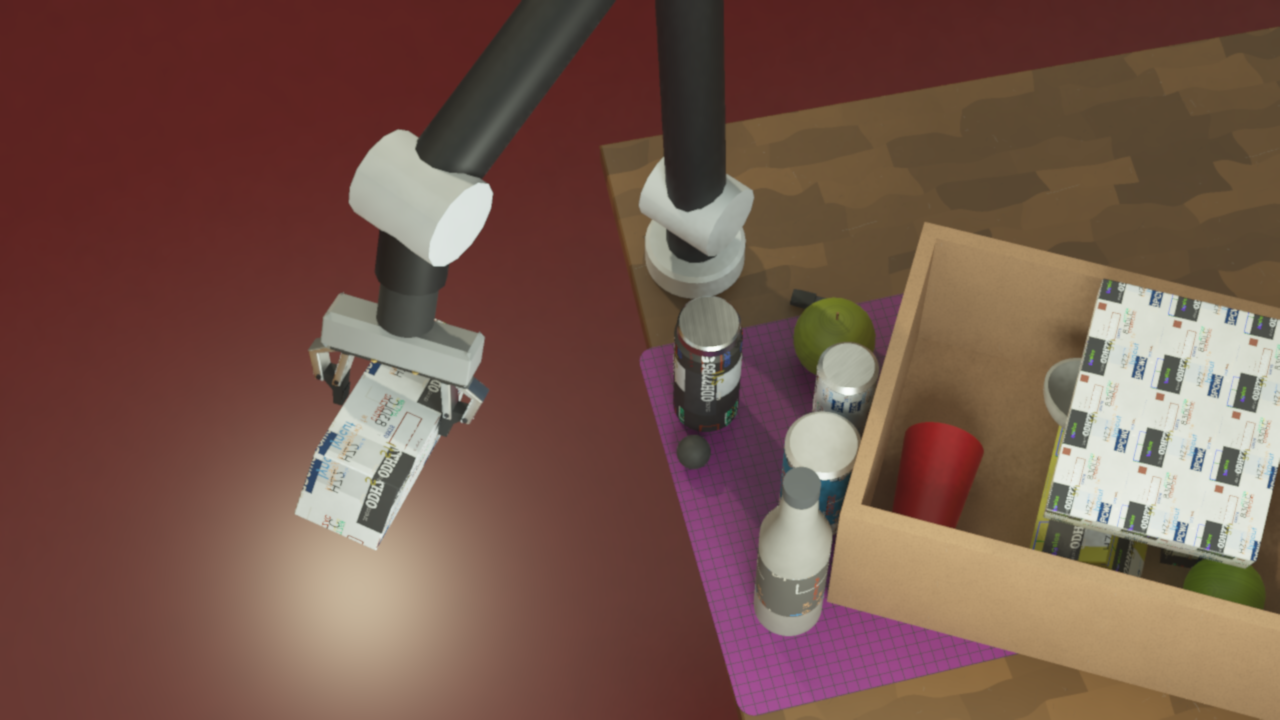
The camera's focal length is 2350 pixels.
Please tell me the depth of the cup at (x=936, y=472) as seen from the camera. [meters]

Roughly 2.0 meters.

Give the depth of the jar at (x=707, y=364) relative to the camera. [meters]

Roughly 2.0 meters.

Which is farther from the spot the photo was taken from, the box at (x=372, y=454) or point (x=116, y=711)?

Point (x=116, y=711).

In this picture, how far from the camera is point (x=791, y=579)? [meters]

Roughly 1.9 meters.

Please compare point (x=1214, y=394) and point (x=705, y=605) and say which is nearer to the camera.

Point (x=1214, y=394).

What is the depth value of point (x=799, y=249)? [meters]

Roughly 2.3 meters.

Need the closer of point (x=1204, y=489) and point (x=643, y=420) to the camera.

Point (x=1204, y=489).

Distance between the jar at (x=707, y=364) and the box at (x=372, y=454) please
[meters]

Roughly 0.4 meters.

